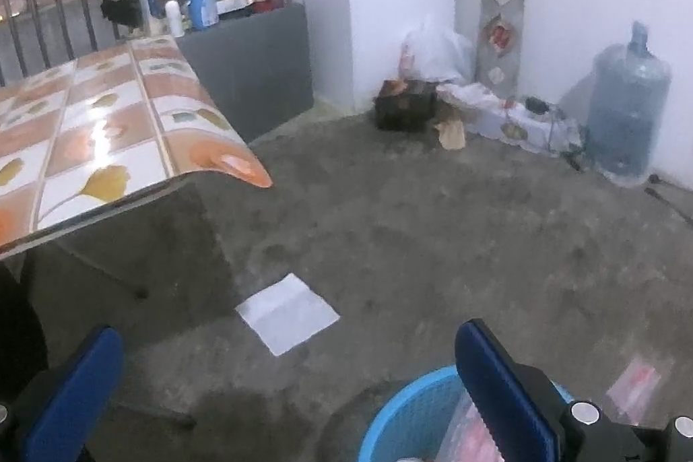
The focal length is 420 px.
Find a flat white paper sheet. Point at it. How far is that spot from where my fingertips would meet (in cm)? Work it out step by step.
Where the fingertips would meet: at (295, 330), depth ~ 12.9 cm
Flat white paper sheet: at (287, 313), depth ~ 76.2 cm
Ahead = object depth - fingertip depth = 76.2 - 12.9 = 63.3 cm
Right of the fingertips ~ -0.8 cm
Down from the fingertips ~ 14.5 cm
Total distance = sqrt(ahead**2 + right**2 + down**2) = sqrt(63.3**2 + (-0.8)**2 + 14.5**2) = 64.9 cm
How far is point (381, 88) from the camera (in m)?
1.39
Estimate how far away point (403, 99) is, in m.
1.22
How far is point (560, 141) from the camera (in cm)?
106.4
